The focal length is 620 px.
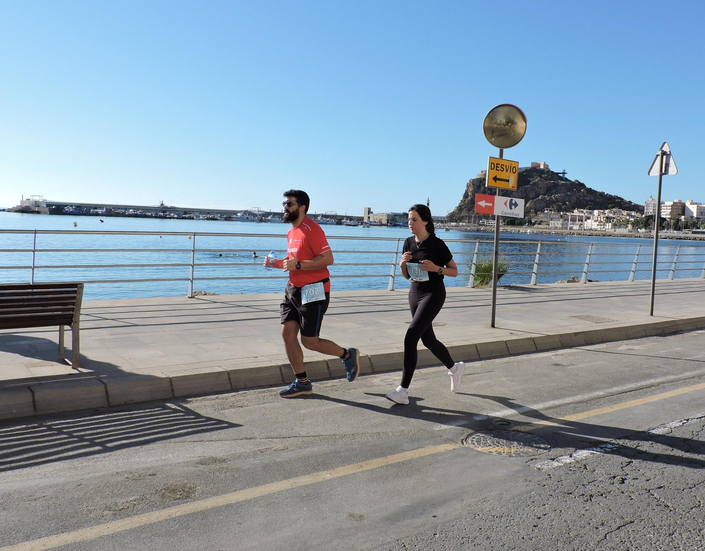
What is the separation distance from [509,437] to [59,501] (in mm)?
3121

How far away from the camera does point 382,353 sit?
7203mm

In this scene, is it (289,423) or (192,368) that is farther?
(192,368)

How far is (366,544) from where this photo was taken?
9.91 feet

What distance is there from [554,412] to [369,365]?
7.19 feet

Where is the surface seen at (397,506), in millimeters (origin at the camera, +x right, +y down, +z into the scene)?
(251, 1297, 3479)

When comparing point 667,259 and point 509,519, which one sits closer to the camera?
point 509,519

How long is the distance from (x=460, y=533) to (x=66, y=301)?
430 cm

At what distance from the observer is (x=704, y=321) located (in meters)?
11.4

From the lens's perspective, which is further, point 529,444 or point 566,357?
point 566,357

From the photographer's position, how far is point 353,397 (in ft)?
19.1

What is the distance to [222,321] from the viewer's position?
8.94 m

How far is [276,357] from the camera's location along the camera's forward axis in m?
6.67

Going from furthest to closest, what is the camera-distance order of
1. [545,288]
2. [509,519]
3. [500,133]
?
[545,288] → [500,133] → [509,519]

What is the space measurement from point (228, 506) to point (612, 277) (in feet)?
172

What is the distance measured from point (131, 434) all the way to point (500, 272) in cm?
1283

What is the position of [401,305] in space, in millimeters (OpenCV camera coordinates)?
(913, 560, 11578)

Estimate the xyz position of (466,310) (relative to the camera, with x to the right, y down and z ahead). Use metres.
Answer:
(2.07, 0.64, 11.30)

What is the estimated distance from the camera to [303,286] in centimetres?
548

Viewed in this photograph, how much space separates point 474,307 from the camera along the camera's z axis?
11727 mm

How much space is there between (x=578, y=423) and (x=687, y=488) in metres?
1.36

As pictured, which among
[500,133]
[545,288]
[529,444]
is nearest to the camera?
[529,444]

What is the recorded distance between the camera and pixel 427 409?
216 inches
